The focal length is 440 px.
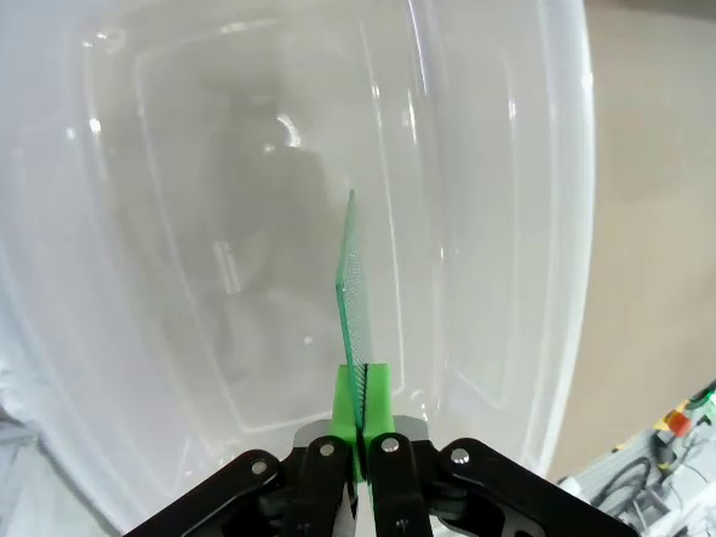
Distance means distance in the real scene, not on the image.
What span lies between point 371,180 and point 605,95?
6.87 inches

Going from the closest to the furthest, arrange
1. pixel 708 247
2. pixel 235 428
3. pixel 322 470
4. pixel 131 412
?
pixel 322 470, pixel 131 412, pixel 235 428, pixel 708 247

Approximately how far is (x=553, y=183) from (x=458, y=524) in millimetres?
131

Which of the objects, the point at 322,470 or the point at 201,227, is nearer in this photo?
the point at 322,470

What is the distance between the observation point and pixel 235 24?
18.3cm

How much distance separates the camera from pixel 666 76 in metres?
0.25

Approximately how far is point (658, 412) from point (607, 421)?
0.369 feet

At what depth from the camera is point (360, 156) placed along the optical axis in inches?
8.83

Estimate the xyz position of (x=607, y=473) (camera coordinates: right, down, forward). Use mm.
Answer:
(509, 415, 724)

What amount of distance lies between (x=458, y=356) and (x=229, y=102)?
21.4 cm

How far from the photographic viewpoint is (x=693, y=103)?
27.0cm

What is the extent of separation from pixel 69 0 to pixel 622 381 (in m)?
0.52

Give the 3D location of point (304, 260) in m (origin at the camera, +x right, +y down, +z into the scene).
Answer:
(-0.029, -0.005, 0.238)

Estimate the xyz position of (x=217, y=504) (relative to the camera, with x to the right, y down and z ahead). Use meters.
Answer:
(-0.031, 0.053, 0.085)

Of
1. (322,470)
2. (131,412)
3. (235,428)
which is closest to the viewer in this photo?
(322,470)

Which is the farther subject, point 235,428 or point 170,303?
point 235,428

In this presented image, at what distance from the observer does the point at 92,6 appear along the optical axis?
15.8 centimetres

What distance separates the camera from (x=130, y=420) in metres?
0.25

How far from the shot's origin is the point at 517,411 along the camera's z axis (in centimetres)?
22.3

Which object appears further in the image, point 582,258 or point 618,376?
point 618,376

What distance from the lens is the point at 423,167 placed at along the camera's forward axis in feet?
0.77

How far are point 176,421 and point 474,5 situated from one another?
0.29m

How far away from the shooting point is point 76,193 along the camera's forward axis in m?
0.19
